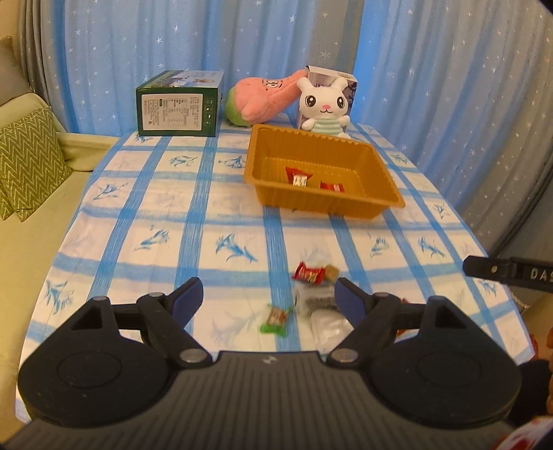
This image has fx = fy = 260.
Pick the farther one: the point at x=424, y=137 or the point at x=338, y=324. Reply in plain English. The point at x=424, y=137, it's more distant.
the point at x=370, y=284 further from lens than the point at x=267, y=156 No
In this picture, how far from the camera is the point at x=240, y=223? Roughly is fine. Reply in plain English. Estimated at 41 cm.
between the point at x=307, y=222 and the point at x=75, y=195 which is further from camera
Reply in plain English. That would be the point at x=75, y=195.
